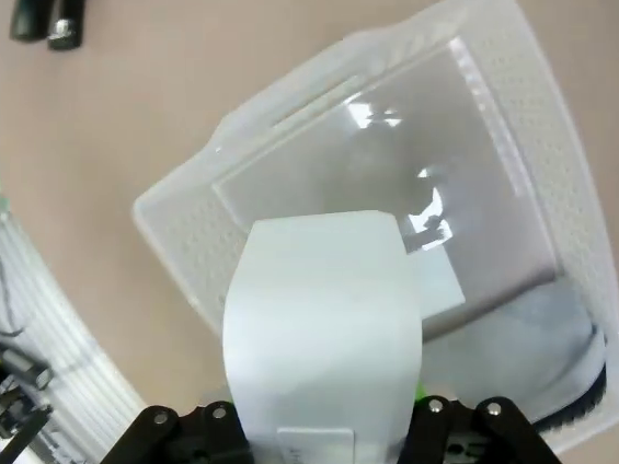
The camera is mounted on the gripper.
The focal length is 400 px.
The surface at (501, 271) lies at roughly 25.3 cm from the camera.
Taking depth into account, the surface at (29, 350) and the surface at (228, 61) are 65.4 cm apart.
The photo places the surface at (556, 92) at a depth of 20.9 cm.
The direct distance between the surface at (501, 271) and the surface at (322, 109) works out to 16.3 cm.
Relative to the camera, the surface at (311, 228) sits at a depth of 11.5 cm.
